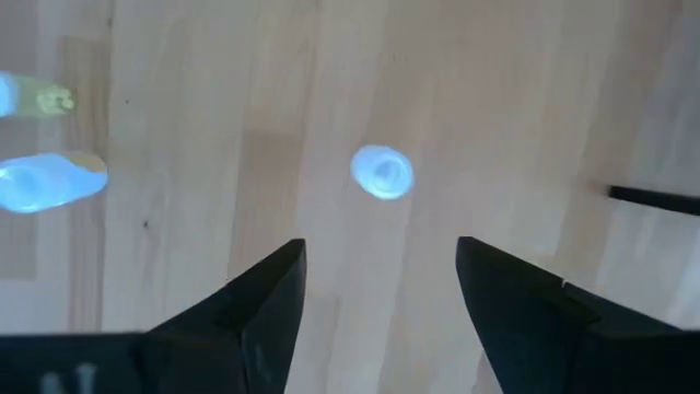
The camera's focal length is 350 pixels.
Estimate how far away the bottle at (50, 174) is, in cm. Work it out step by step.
Real size ≈ 3.4 cm
Opposite edges: (47, 153), (56, 206)
Size in pixels = √((56 - 47)² + (206 - 153)²) = 54 px
Distance from the camera = focal length × real size / size in pixels = 350 × 3.4 / 54 = 22.0 cm
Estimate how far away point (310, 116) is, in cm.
26.7
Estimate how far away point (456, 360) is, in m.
0.320
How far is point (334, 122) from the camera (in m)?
0.269
